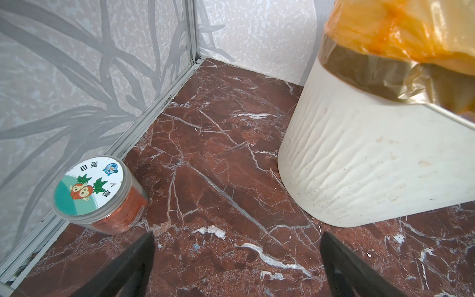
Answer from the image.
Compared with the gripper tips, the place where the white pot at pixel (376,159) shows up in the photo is higher.
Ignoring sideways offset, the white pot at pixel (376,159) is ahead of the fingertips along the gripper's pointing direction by 3.1in.
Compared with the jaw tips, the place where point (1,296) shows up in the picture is lower.
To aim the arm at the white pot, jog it 5.5in right and 0.2in up.
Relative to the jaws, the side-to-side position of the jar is 6.5in left.
